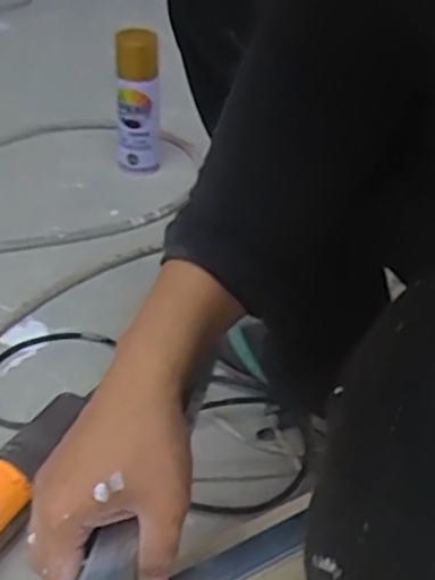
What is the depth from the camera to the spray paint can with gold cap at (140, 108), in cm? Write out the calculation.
Opposite edges: (136, 27), (140, 172)
Physical span across the view ≈ 21.0 cm
Span in the image = √((140 − 136)² + (172 − 27)²) = 145 px
Focal length ≈ 740 px
Depth = focal length × physical span / span in the image = 740 × 21.0 / 145 = 107.2 cm
